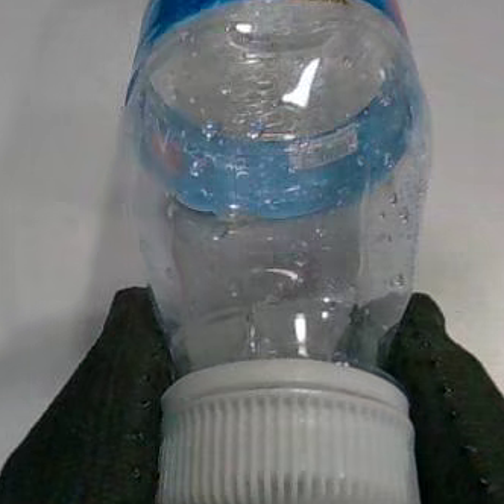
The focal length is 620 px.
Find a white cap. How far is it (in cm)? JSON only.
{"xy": [284, 466], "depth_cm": 6.3}
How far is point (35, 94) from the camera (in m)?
0.17
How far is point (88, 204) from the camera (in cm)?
14.3
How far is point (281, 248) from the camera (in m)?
0.08
